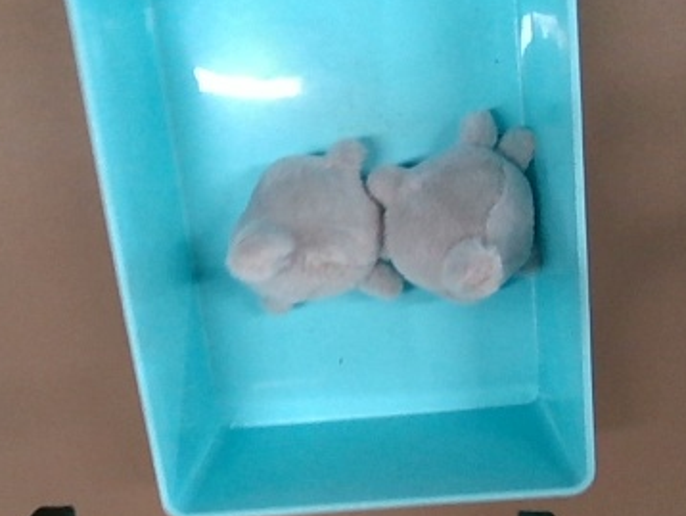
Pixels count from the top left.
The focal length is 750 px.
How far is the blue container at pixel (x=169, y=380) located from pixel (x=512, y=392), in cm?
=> 22.6 centimeters or so.
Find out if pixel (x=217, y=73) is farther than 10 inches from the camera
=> Yes
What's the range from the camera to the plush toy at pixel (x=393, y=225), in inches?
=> Maybe 16.9 inches.
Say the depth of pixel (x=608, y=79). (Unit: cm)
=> I'd say 45.1 centimeters.
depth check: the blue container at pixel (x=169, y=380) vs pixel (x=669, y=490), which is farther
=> Pixel (x=669, y=490) sits farther back.
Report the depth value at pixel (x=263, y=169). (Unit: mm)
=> Roughly 475 millimeters.
